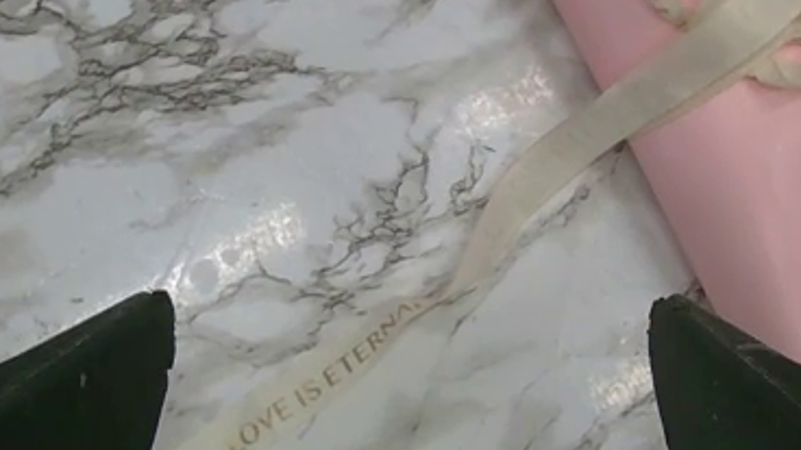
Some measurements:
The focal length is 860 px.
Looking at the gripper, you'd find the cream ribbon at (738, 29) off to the right in this shot.
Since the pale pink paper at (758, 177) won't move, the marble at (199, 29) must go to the right in the image to meet it.
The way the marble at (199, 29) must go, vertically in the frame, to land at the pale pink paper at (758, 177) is down.
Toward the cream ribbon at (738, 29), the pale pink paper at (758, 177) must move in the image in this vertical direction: up.
